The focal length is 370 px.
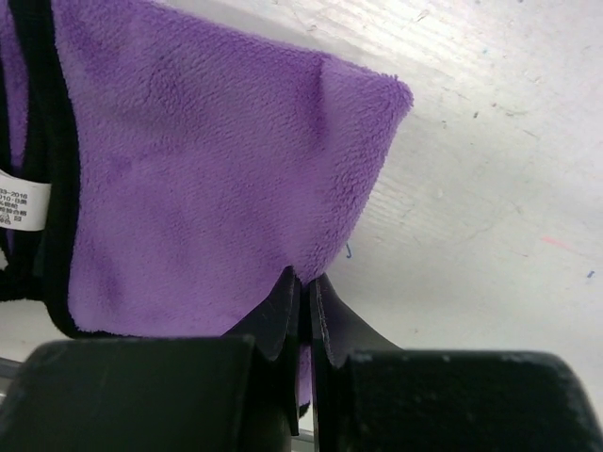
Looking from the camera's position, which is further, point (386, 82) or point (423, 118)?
point (423, 118)

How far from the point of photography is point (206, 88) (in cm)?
13.4

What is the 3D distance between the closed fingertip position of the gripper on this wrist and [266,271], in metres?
0.019

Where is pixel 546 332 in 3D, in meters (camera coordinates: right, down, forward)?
(0.135, 0.058, 0.209)

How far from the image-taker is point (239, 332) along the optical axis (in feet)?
0.270

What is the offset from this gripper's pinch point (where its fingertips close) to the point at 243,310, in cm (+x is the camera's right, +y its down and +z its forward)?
(-2.8, 1.7, 1.7)

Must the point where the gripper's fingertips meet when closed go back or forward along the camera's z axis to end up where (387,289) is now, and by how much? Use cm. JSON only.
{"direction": "forward", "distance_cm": 4.1}

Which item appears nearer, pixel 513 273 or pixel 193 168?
pixel 193 168

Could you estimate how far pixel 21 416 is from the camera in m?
0.030

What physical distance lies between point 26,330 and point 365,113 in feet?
0.663

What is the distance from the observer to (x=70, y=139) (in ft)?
0.460

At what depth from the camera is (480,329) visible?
0.672ft

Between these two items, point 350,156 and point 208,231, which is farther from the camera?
point 208,231

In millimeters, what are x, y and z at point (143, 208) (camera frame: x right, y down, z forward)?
(-69, -10, 153)

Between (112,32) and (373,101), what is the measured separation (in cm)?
9.2

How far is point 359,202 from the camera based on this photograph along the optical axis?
4.88 inches

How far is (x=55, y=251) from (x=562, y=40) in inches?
8.70

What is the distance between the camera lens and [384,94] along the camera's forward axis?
11.3 centimetres

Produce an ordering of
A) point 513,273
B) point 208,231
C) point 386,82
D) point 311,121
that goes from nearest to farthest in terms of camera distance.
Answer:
point 386,82, point 311,121, point 208,231, point 513,273

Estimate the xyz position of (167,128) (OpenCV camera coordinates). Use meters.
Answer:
(-0.054, -0.039, 0.140)

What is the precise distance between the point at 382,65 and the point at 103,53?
4.01 inches

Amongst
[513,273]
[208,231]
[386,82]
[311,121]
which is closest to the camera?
[386,82]

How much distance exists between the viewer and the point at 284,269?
13.8 cm

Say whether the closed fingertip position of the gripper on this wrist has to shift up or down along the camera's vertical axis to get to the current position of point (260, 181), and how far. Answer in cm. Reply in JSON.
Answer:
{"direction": "up", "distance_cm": 3.8}

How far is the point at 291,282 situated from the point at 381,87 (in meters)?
0.068

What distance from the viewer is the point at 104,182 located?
0.148 m
